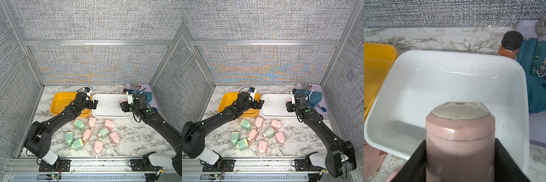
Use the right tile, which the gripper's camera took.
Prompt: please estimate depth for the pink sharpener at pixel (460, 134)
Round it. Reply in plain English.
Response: Along the camera's viewing axis, the pink sharpener at pixel (460, 134) is 6 centimeters out.

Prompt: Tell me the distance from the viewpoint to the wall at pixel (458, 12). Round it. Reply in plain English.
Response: The depth of the wall at pixel (458, 12) is 42 centimeters.

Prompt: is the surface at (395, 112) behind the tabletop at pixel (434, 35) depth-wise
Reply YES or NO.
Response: NO

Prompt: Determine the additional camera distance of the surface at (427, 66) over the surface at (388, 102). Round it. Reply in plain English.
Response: The surface at (427, 66) sits deeper in the scene than the surface at (388, 102), by 5 centimeters.

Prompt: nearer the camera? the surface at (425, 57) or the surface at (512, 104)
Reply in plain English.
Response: Of the surface at (425, 57) and the surface at (512, 104), the one in front from the camera's view is the surface at (512, 104).

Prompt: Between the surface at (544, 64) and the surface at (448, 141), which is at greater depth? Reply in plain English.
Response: Given the surface at (544, 64) and the surface at (448, 141), the farther one from the lens is the surface at (544, 64).

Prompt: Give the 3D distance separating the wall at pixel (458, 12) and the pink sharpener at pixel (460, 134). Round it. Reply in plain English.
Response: The direct distance between the wall at pixel (458, 12) and the pink sharpener at pixel (460, 134) works out to 49 centimeters.

